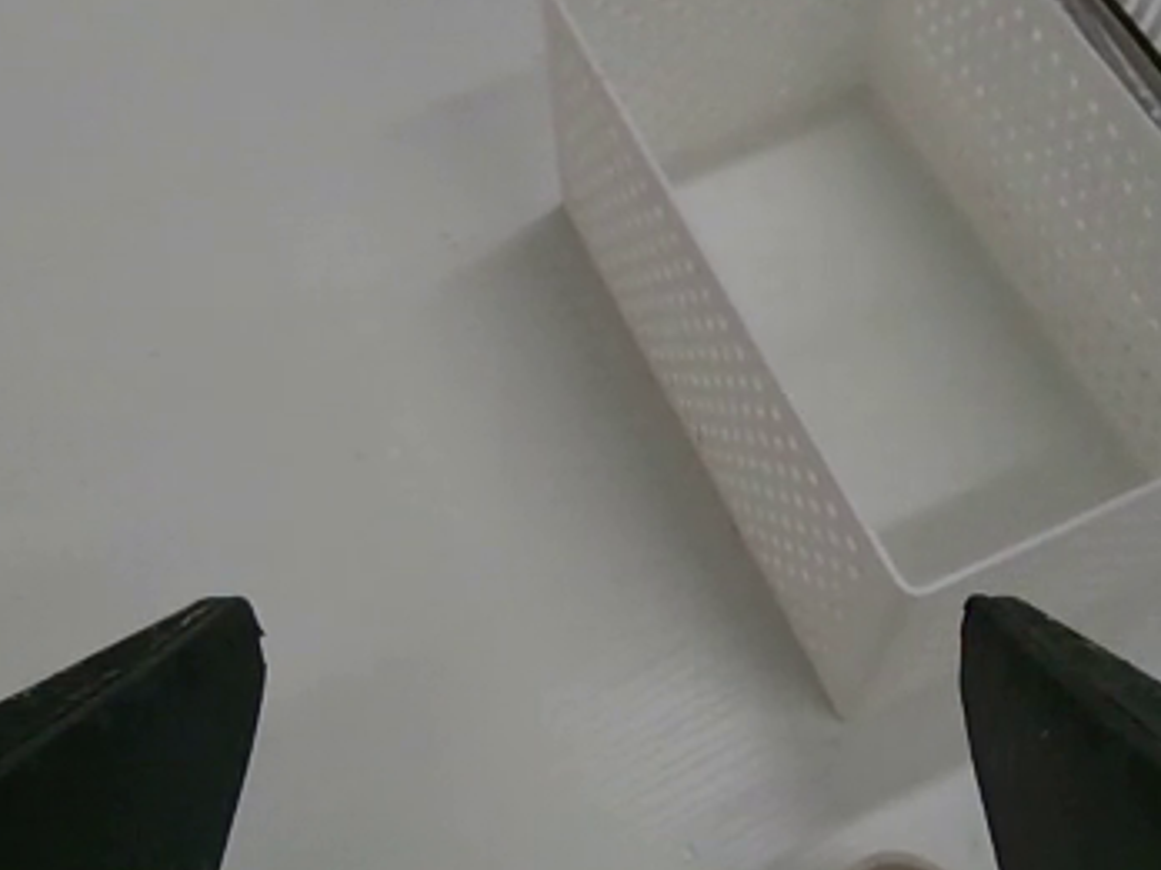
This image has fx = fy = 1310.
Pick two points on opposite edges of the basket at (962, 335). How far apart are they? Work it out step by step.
Physical span ≈ 14.9 cm
Opposite edges: (658, 381), (1145, 118)
Span in the image = √((1145 − 658)² + (381 − 118)²) = 553 px
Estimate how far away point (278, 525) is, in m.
0.382
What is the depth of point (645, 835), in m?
0.344
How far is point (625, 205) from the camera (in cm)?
35.3
